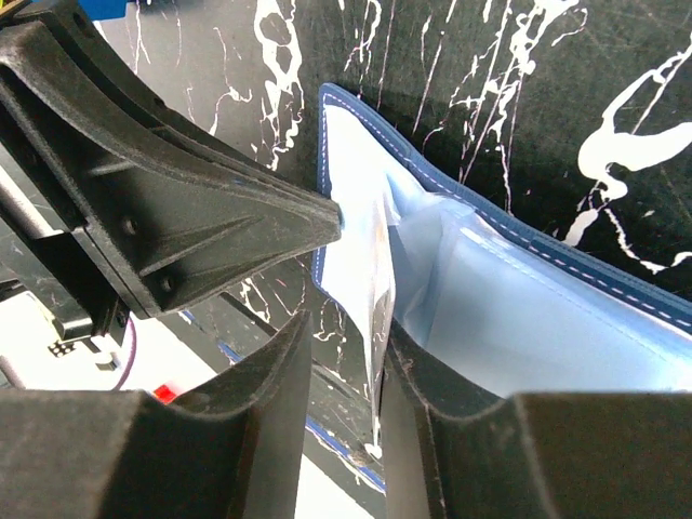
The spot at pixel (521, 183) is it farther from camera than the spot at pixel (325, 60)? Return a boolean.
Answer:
False
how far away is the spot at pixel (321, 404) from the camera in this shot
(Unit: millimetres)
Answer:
About 300 mm
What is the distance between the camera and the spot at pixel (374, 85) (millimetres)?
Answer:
About 146 mm
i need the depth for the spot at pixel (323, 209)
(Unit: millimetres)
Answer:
About 172 mm
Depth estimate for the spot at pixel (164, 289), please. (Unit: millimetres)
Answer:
About 163 mm
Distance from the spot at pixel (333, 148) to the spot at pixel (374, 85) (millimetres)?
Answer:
About 29 mm
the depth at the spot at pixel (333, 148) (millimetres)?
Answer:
About 164 mm
